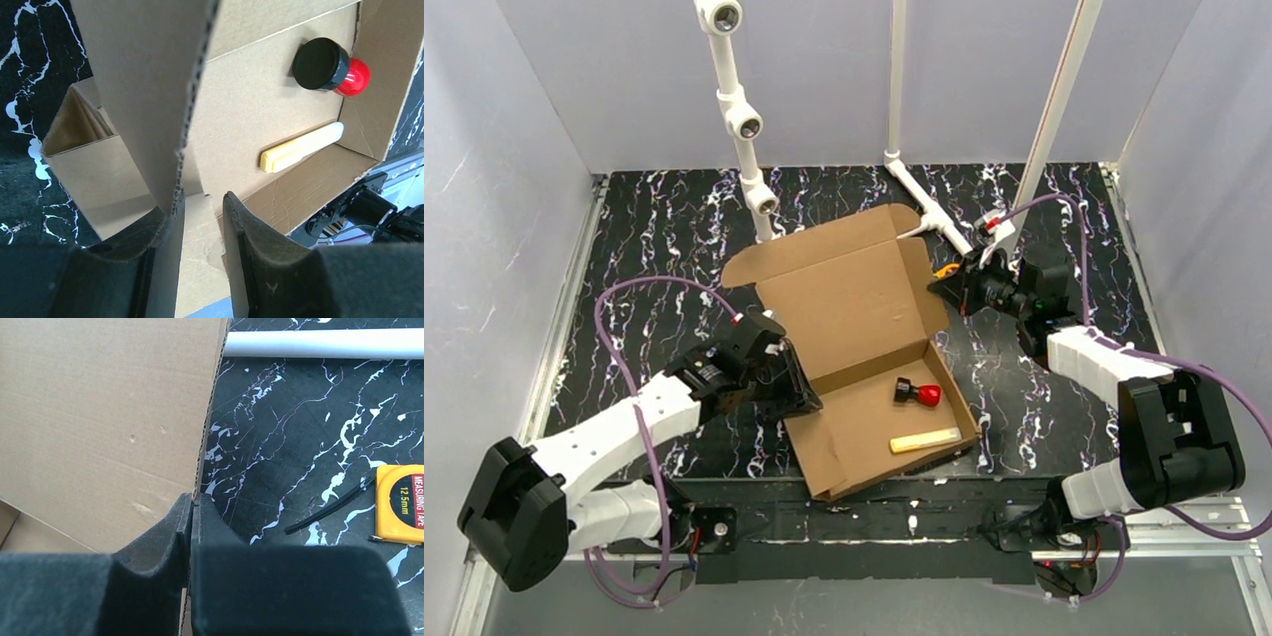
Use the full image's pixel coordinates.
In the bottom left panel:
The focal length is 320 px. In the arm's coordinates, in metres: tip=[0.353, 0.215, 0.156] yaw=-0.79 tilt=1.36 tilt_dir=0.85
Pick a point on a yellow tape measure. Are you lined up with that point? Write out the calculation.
Yellow tape measure: pixel (422, 503)
Where the gripper would land if lowered vertically: (254, 555)
Error right in the image ~ 0.126 m
Error up in the image ~ 0.020 m
Image right, in the arm's axes = (cos(yaw), sin(yaw)) = (cos(-0.79), sin(-0.79)) = (0.704, -0.710)
Image up, in the arm's axes = (-sin(yaw), cos(yaw)) = (0.710, 0.704)
Move = error right * image right + error up * image up = 0.126 * (0.704, -0.710) + 0.020 * (0.710, 0.704) = (0.103, -0.075) m
Target = tip + move = (0.353, 0.215) + (0.103, -0.075) = (0.456, 0.140) m
Distance to move = sqrt(0.103**2 + (-0.075)**2) = 0.127 m
Lined up (within 0.02 m)? 0.127 >= 0.02, so no
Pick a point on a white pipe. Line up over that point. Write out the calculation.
White pipe: pixel (354, 344)
Where the gripper would land if lowered vertically: (254, 555)
Error right in the image ~ 0.112 m
Error up in the image ~ 0.170 m
Image right, in the arm's axes = (cos(yaw), sin(yaw)) = (cos(-0.79), sin(-0.79)) = (0.704, -0.710)
Image up, in the arm's axes = (-sin(yaw), cos(yaw)) = (0.710, 0.704)
Move = error right * image right + error up * image up = 0.112 * (0.704, -0.710) + 0.170 * (0.710, 0.704) = (0.200, 0.040) m
Target = tip + move = (0.353, 0.215) + (0.200, 0.040) = (0.553, 0.255) m
Distance to move = sqrt(0.200**2 + 0.040**2) = 0.204 m
Lined up already (within 0.02 m)? 0.204 >= 0.02, so no
